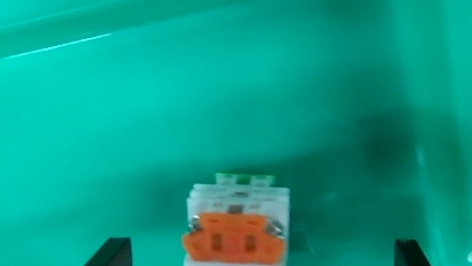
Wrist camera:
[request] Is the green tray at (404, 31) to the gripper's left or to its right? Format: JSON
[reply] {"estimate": "right"}
